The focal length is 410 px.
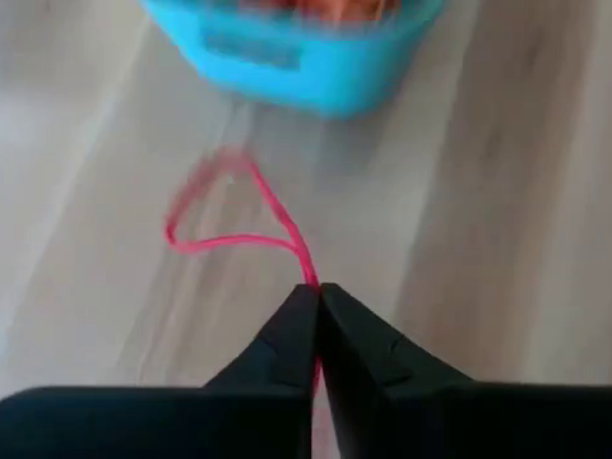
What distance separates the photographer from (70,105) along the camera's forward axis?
165mm

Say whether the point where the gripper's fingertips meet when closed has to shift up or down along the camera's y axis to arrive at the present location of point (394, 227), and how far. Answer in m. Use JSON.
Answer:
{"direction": "up", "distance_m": 0.021}

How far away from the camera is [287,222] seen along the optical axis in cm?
14.9

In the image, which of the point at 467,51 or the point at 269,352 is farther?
the point at 467,51

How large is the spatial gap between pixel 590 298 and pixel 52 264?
188mm

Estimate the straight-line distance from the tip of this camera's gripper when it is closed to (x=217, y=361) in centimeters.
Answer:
5.1

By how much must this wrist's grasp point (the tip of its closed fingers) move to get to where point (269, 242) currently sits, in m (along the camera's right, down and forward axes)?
(-0.017, -0.015, 0.038)

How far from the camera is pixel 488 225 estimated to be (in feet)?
0.477

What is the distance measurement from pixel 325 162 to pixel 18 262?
0.123 m

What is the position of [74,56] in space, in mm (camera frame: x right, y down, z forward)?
(-99, -74, 170)

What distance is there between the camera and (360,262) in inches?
5.69

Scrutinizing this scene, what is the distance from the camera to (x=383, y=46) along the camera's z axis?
114 millimetres

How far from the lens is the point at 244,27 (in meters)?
0.111

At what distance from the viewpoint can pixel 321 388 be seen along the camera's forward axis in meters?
0.136

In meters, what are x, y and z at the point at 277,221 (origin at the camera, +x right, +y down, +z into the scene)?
(-0.011, -0.003, 0.149)

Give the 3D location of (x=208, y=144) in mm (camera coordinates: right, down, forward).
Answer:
(-38, -33, 157)

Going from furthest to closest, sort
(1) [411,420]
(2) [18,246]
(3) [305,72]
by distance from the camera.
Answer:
(2) [18,246] > (3) [305,72] > (1) [411,420]

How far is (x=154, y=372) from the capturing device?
0.139m

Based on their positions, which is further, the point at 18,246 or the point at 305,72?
the point at 18,246

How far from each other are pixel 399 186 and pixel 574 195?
0.059 m

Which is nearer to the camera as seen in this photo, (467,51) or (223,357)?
(223,357)

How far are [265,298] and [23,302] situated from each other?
91 millimetres

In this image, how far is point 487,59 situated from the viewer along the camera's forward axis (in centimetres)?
16.0

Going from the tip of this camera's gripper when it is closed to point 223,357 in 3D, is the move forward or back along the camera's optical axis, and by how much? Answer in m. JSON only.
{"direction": "forward", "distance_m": 0.029}

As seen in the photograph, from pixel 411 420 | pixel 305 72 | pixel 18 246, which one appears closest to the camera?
pixel 411 420

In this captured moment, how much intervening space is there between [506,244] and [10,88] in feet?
0.675

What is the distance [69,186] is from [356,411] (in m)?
0.141
